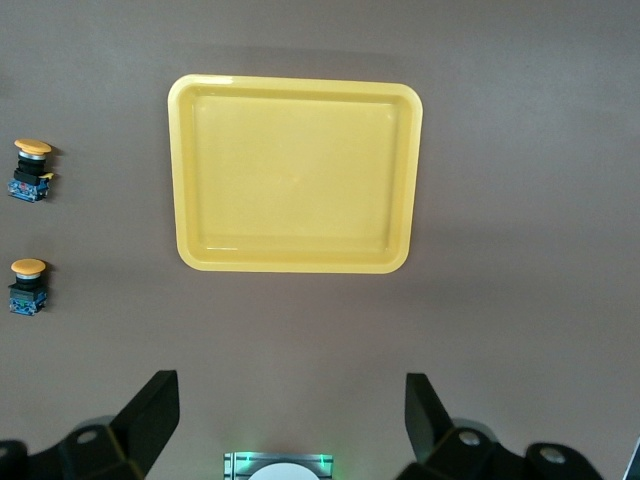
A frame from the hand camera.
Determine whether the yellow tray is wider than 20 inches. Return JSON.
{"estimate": false}
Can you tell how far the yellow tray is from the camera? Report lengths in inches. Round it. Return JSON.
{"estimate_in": 22}
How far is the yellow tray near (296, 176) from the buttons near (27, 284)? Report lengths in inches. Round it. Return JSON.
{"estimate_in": 16}
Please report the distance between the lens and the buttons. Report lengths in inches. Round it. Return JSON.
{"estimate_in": 22}
